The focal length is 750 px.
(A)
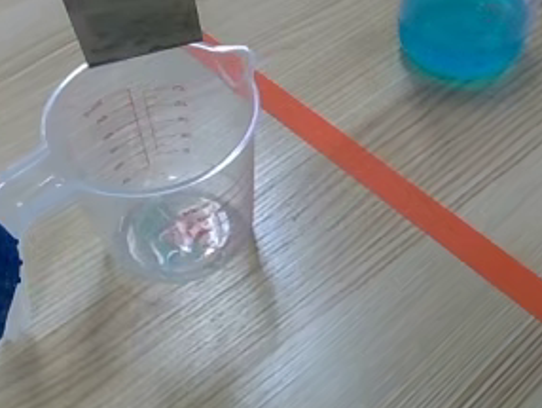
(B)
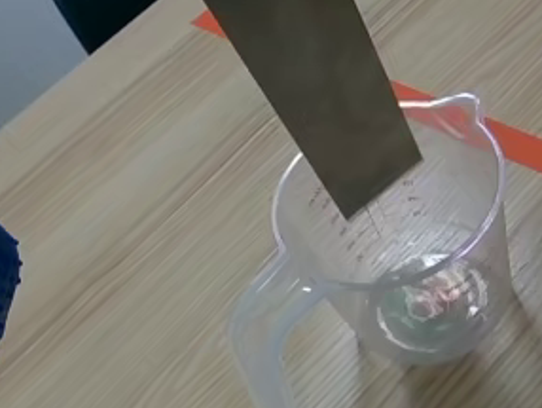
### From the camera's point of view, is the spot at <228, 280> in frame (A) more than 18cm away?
Yes.

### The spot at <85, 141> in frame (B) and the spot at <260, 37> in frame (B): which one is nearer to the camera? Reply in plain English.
Between the spot at <260, 37> in frame (B) and the spot at <85, 141> in frame (B), the nearer to the camera turns out to be the spot at <260, 37> in frame (B).

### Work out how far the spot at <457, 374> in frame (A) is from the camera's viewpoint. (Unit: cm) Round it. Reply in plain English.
The camera sees the spot at <457, 374> in frame (A) at a depth of 33cm.

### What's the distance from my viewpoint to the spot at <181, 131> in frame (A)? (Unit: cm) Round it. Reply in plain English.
Judging by eye, the spot at <181, 131> in frame (A) is 38cm from the camera.

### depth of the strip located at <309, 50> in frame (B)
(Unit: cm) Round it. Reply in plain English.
Along the camera's viewing axis, the strip located at <309, 50> in frame (B) is 23cm out.

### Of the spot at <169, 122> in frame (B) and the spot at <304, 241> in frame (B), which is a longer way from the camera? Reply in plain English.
In terms of distance to the camera, between the spot at <169, 122> in frame (B) and the spot at <304, 241> in frame (B) the larger belongs to the spot at <169, 122> in frame (B).

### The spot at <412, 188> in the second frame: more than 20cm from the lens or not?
Yes.

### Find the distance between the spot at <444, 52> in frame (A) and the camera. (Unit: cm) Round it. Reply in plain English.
From where the picture was taken, the spot at <444, 52> in frame (A) is about 43cm away.

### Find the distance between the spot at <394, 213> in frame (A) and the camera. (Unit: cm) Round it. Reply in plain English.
From where the picture was taken, the spot at <394, 213> in frame (A) is about 39cm away.

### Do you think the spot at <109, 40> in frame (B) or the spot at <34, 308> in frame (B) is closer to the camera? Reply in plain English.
In the comparison between the spot at <109, 40> in frame (B) and the spot at <34, 308> in frame (B), the closer to the camera is the spot at <34, 308> in frame (B).

